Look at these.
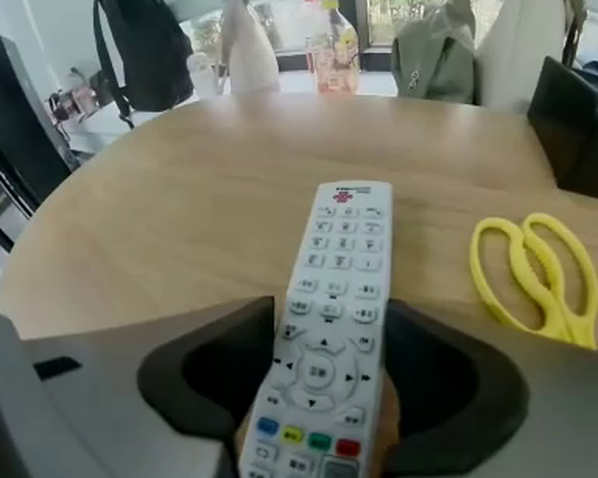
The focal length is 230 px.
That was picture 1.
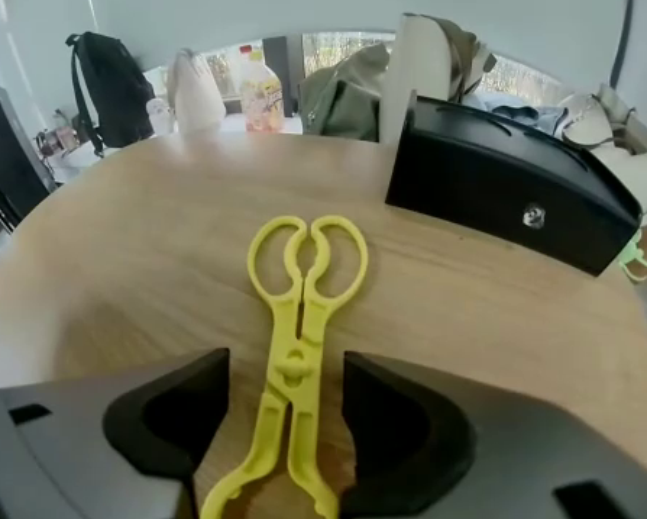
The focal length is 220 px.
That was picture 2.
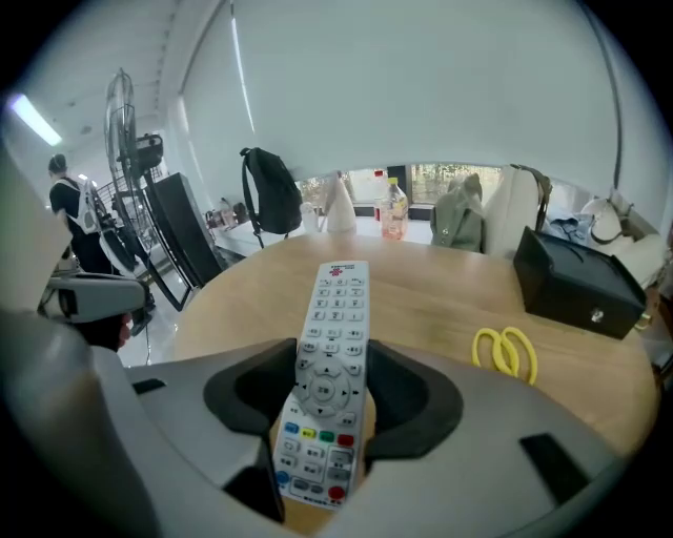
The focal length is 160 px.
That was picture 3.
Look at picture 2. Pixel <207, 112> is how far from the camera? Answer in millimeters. about 469mm
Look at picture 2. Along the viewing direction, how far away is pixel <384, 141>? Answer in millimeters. about 376mm
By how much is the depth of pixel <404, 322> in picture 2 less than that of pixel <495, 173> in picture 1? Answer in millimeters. 20mm
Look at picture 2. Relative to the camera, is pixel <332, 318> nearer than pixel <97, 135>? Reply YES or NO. YES
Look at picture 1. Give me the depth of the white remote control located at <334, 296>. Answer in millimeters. about 105mm
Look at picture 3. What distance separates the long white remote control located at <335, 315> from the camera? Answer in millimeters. about 108mm
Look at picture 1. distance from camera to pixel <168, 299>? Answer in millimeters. about 155mm
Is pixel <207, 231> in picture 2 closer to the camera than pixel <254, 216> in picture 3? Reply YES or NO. YES
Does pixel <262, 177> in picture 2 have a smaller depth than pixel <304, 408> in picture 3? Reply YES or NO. NO
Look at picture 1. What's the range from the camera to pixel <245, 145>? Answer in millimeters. about 257mm
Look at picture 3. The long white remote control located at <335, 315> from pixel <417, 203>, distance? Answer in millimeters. about 798mm
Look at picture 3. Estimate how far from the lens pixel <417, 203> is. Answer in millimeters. about 705mm
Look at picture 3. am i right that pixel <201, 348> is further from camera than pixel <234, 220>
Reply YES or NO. NO
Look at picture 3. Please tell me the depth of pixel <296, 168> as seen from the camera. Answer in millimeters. about 776mm
